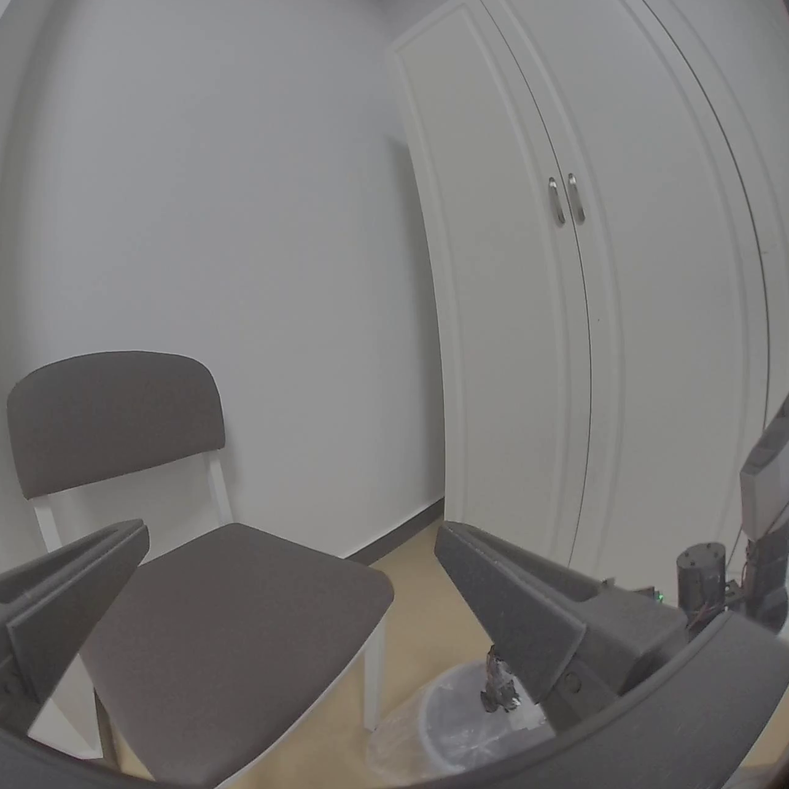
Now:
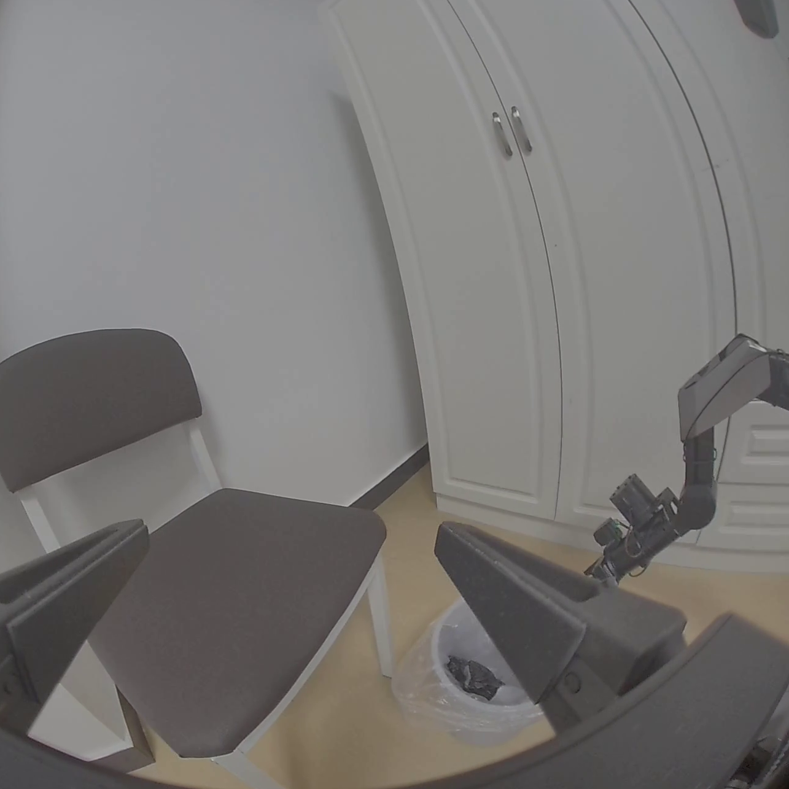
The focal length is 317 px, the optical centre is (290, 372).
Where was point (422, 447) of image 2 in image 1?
[436, 502]
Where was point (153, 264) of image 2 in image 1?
[196, 290]
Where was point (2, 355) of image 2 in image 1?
[34, 365]
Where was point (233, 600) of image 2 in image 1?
[231, 644]
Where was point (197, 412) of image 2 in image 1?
[220, 443]
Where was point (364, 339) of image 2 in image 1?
[393, 388]
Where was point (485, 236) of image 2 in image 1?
[528, 302]
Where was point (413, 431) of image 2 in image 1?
[429, 487]
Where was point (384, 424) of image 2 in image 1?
[401, 475]
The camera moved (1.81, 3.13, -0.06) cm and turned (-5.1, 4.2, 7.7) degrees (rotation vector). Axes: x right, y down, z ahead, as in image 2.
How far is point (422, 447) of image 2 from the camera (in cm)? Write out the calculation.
In image 1: (436, 502)
Lens distortion: too large to triangulate
Estimated depth ≈ 131.0 cm
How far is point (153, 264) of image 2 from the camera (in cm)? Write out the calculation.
In image 1: (196, 290)
Lens distortion: too large to triangulate
Estimated depth ≈ 67.0 cm
